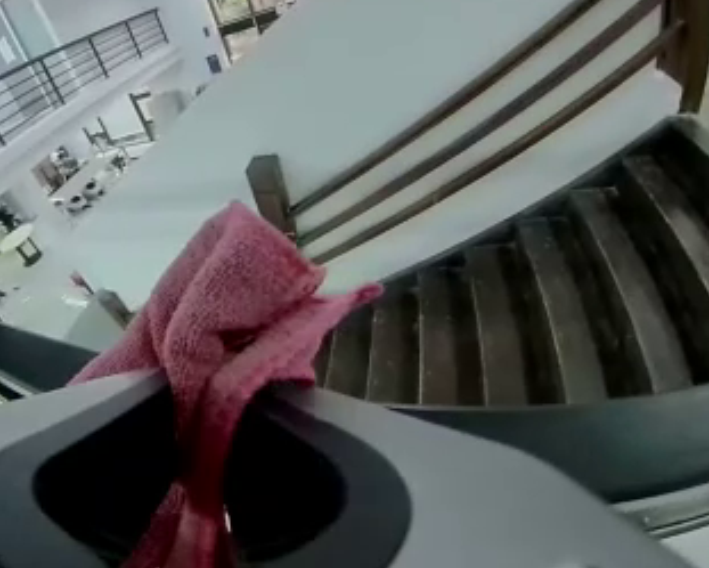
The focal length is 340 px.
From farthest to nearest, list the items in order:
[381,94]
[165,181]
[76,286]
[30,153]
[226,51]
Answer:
1. [226,51]
2. [76,286]
3. [30,153]
4. [165,181]
5. [381,94]

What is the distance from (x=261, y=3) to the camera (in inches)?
193.53

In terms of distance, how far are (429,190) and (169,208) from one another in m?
1.412

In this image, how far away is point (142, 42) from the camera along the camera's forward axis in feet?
14.359

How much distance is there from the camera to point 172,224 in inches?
73.06

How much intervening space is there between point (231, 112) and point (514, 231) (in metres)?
1.332

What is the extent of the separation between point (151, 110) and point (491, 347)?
766.6 centimetres

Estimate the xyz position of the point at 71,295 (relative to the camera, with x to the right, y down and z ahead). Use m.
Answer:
(-4.036, 0.379, 3.939)

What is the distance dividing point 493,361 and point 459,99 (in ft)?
3.088

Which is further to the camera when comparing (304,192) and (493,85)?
(304,192)

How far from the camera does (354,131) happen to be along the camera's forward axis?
1389 millimetres

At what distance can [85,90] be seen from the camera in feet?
10.867

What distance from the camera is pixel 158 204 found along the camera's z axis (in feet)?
5.711

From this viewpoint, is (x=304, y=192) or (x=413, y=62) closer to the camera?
(x=413, y=62)

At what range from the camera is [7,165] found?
89.01 inches

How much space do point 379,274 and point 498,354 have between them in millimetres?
825

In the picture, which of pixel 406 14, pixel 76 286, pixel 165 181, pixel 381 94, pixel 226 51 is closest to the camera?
pixel 406 14

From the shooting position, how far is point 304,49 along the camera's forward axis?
113.2 centimetres

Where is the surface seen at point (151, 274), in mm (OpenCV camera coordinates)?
(-1477, -17, 2266)

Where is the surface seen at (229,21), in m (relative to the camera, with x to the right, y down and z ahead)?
(-2.021, -5.032, 5.100)

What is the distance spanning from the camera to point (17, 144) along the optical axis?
234.4 cm

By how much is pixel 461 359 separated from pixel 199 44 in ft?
22.862

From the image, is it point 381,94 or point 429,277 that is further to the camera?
point 429,277
